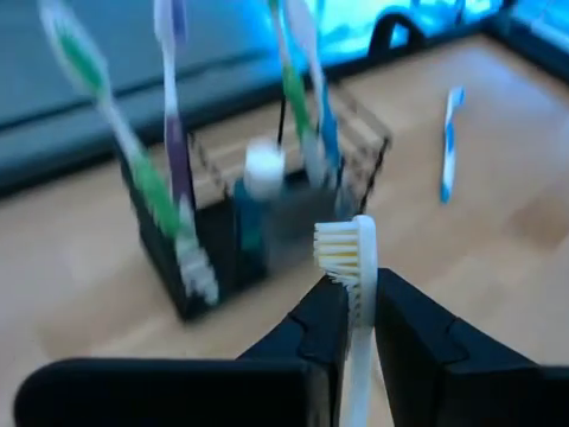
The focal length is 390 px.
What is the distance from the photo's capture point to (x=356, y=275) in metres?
0.097

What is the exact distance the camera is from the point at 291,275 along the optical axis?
11.52 inches

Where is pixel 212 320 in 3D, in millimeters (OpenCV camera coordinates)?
(-48, 73, 267)

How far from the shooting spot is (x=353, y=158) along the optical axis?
0.378m

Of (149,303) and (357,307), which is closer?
(357,307)

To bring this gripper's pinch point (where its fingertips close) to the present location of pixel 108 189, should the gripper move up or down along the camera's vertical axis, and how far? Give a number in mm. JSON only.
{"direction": "up", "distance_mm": 40}

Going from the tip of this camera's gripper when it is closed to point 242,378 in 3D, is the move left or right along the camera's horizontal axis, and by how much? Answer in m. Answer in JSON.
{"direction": "left", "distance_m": 0.025}

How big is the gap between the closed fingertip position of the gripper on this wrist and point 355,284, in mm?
13

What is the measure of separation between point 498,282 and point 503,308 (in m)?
0.024

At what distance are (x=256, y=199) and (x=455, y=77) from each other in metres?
0.404

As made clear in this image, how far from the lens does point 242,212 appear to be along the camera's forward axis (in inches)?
8.54

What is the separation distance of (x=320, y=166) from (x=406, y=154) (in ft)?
0.591

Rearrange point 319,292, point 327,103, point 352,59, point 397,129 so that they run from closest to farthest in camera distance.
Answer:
point 319,292 → point 327,103 → point 397,129 → point 352,59

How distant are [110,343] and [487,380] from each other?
0.257 meters

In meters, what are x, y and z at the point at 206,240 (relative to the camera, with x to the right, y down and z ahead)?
(-0.057, 0.020, 0.296)

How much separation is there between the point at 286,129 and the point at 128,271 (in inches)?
7.91

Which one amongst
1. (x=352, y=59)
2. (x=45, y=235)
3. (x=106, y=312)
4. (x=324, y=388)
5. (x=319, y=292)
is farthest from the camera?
(x=352, y=59)

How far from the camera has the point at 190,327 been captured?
10.36 inches

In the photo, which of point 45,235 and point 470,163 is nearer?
point 45,235

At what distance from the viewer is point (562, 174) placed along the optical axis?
0.391m

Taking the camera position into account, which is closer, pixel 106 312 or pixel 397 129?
pixel 106 312

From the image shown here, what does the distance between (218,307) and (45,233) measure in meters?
0.143

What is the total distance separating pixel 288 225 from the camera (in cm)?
21.3

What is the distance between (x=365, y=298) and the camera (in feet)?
0.311

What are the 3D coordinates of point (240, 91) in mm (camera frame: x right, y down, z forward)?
(-44, -124, 399)

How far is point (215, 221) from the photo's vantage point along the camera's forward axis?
308mm

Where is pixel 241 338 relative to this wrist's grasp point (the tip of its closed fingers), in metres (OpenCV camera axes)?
(-0.049, 0.064, 0.153)
